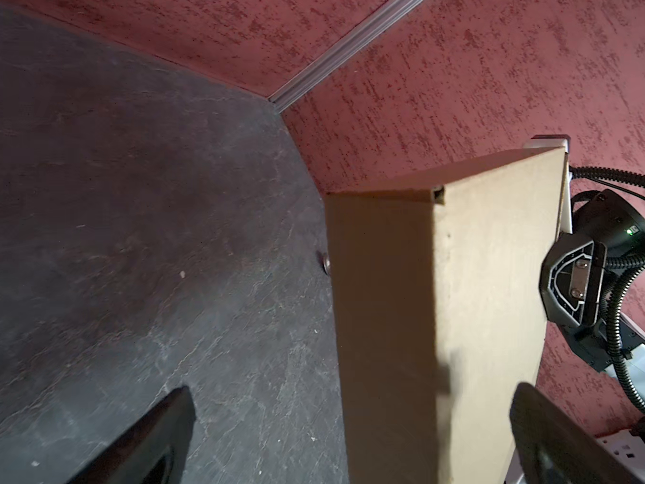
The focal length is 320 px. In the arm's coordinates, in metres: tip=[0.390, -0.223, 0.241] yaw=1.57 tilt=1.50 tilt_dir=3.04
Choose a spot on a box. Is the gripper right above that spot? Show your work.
Box: at (468, 306)
Going straight down, the gripper lands: below the picture
Error right in the picture: about 0.008 m
Error up in the picture: about 0.020 m
Picture right, in the arm's axes = (cos(yaw), sin(yaw)) = (cos(1.57), sin(1.57)) = (0.001, 1.000)
Picture up, in the arm's axes = (-sin(yaw), cos(yaw)) = (-1.000, 0.001)
Move = error right * picture right + error up * picture up = 0.008 * (0.001, 1.000) + 0.020 * (-1.000, 0.001) = (-0.020, 0.008) m
Target = tip + move = (0.390, -0.223) + (-0.020, 0.008) = (0.370, -0.215) m
Length of the move = sqrt((-0.020)^2 + 0.008^2) = 0.022 m
Lined up (within 0.02 m)? 0.022 >= 0.02, so no
